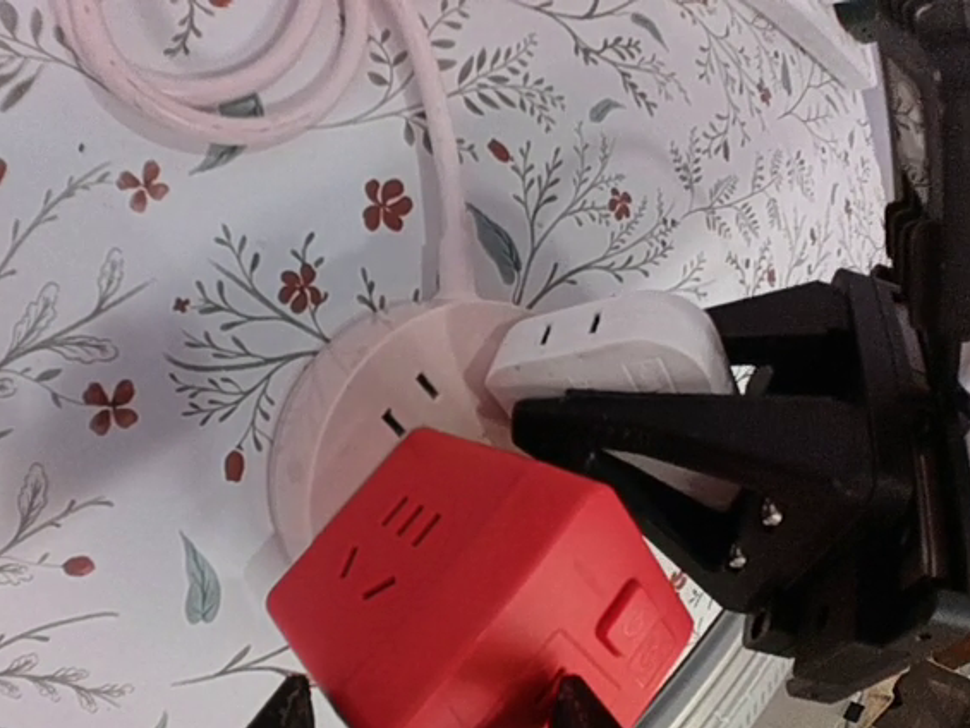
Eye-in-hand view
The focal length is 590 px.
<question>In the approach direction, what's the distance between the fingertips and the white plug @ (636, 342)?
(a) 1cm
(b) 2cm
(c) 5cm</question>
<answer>(c) 5cm</answer>
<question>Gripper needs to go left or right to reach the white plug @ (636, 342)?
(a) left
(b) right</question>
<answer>(b) right</answer>
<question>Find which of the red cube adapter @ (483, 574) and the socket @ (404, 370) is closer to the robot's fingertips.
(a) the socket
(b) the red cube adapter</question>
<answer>(b) the red cube adapter</answer>
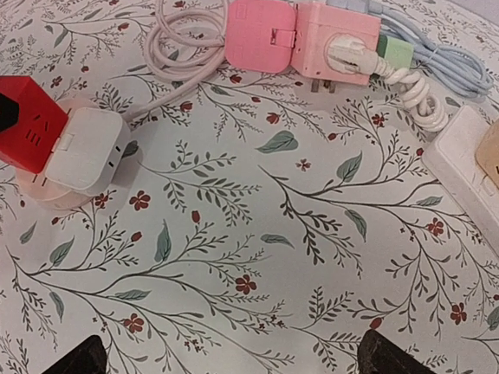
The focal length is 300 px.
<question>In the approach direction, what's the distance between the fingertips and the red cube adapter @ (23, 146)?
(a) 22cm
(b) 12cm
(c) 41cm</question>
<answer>(b) 12cm</answer>
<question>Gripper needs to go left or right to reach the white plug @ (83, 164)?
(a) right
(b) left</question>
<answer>(b) left</answer>
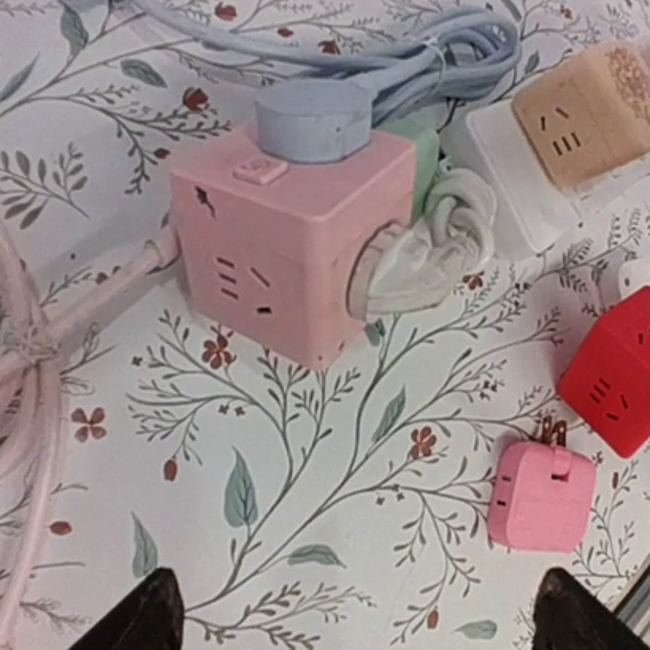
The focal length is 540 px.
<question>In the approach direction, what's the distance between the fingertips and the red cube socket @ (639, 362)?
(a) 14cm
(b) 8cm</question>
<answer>(a) 14cm</answer>
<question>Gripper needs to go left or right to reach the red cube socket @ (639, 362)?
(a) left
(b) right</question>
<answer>(b) right</answer>
